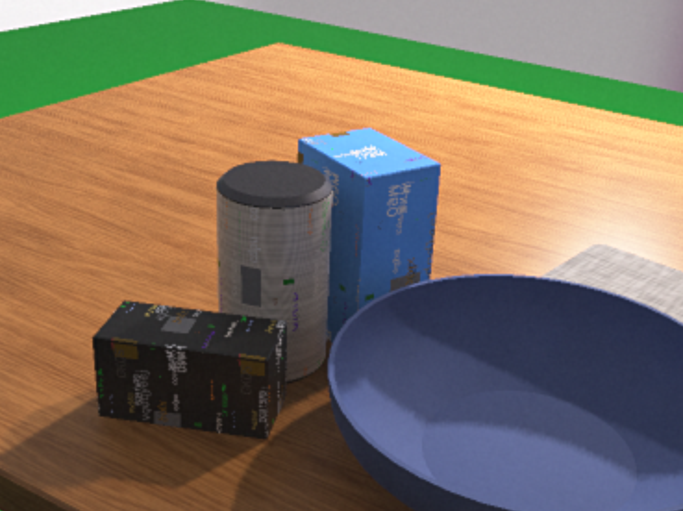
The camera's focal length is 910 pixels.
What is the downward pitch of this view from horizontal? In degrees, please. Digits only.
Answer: 26
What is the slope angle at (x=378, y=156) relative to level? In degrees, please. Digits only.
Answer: 0
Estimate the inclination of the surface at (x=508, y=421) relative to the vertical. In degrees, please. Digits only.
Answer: 90
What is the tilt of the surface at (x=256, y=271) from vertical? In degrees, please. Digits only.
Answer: 0
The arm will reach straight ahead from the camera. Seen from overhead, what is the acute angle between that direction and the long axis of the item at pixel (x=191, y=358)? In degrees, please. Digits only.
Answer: 80
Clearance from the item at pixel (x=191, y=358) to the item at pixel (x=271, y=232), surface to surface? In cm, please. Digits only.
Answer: 0.5
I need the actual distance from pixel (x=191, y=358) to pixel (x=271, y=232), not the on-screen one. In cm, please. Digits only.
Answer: 8.0
